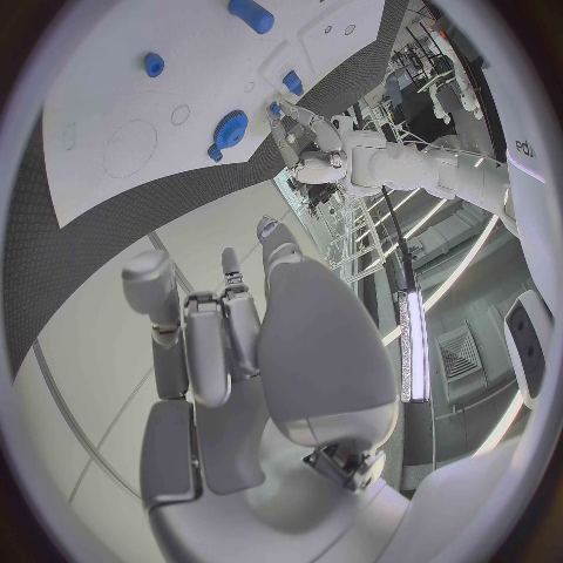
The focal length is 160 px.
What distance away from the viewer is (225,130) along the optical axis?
0.628 ft

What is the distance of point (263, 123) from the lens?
271mm

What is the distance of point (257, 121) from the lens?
9.86 inches
